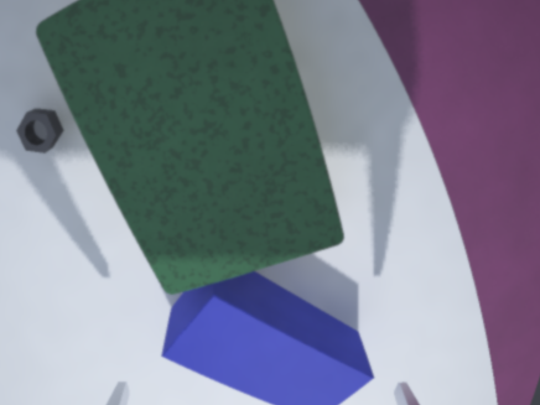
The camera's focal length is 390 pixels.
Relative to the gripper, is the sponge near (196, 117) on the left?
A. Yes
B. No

A

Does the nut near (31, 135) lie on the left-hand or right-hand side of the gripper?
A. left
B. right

A

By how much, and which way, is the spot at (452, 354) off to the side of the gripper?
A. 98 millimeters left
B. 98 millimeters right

B

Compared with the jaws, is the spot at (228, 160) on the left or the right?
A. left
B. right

A

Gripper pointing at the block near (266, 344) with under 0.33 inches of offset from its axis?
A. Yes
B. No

B

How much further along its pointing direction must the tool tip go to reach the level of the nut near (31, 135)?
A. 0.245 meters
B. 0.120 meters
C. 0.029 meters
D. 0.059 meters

C

